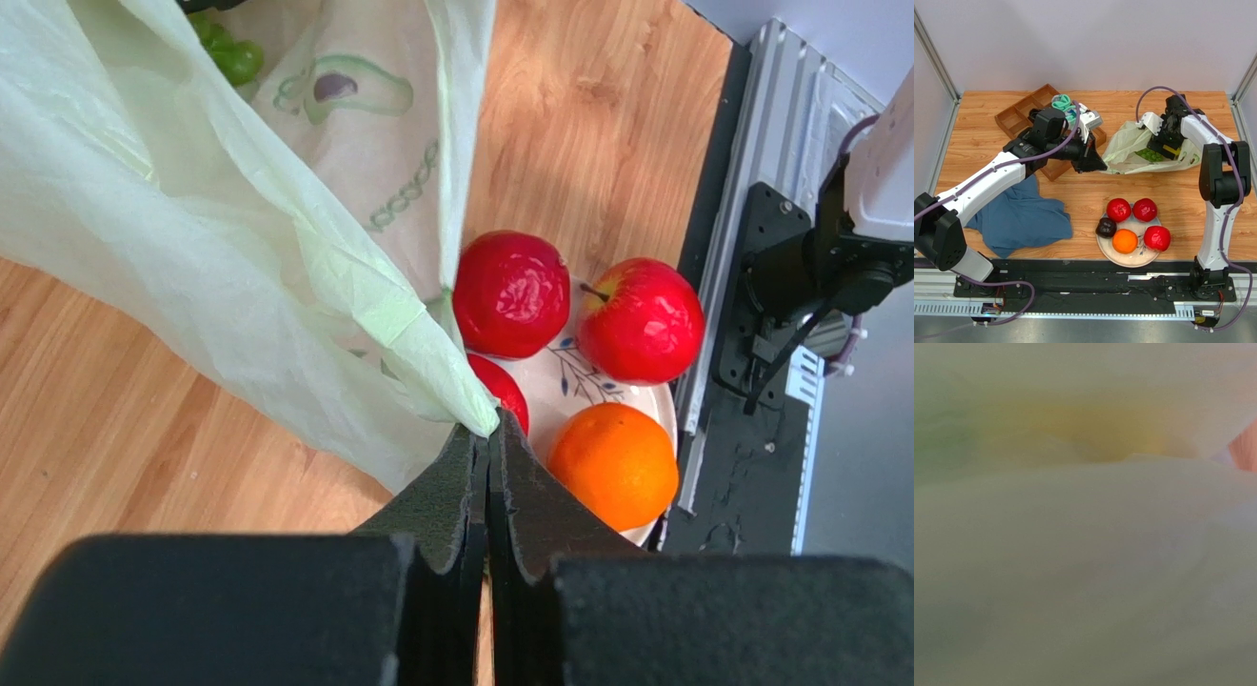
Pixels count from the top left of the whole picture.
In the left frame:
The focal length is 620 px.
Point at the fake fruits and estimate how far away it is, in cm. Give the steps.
Pixel: (510, 293)
Opposite edges: (499, 359), (525, 233)
Apparent size = sqrt((525 - 499)^2 + (359 - 233)^2) = 129 px
Physical size: about 7.1 cm
Distance from the camera = focal length * physical size / apparent size = 620 * 7.1 / 129 = 34.1 cm
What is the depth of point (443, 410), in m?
0.142
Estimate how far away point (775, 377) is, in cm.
50.0
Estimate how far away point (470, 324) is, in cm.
34.2
